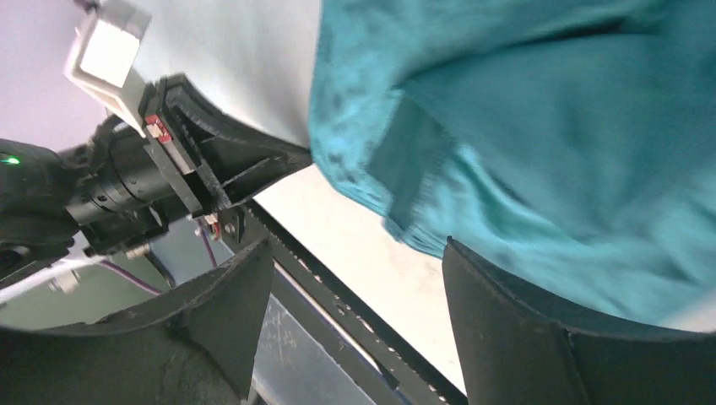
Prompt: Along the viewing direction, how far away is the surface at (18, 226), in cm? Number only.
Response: 23

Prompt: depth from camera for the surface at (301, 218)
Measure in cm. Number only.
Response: 39

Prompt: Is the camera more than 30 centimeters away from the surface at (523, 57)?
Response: No

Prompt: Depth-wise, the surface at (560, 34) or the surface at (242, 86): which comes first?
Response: surface at (560, 34)

